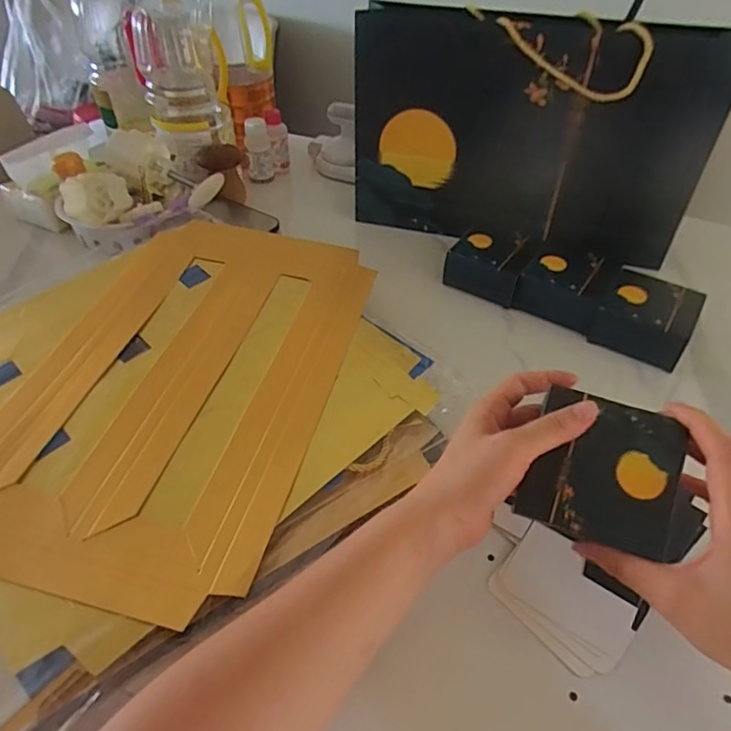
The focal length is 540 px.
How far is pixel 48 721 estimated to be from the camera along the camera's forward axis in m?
0.317

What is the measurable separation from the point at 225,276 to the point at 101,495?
25.5 centimetres

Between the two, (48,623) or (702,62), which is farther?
(702,62)

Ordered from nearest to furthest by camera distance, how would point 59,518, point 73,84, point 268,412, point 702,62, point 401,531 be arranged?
point 401,531, point 59,518, point 268,412, point 702,62, point 73,84

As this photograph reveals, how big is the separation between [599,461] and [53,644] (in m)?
0.353

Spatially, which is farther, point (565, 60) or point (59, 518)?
point (565, 60)

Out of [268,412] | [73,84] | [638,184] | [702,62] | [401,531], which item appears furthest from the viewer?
[73,84]

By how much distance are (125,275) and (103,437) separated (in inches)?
8.05

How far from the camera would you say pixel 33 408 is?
1.467 ft

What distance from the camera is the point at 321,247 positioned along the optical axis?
586mm

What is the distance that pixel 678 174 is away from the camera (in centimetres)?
57.8

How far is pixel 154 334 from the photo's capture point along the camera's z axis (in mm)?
508

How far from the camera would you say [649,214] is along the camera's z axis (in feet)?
2.001

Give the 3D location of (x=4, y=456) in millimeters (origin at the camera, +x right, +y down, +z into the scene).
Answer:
(-278, 70, 417)

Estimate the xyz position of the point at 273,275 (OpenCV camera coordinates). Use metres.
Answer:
(-0.095, -0.093, 0.559)

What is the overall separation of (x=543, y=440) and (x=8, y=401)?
0.424m

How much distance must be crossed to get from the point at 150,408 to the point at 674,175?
578mm

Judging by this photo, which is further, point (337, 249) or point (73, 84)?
point (73, 84)

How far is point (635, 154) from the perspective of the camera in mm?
580

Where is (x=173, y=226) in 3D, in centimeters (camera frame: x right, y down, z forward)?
(-21.9, -15.8, 61.6)

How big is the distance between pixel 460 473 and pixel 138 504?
234 millimetres

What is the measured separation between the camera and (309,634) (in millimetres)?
298

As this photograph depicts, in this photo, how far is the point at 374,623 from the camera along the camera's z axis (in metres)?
0.307
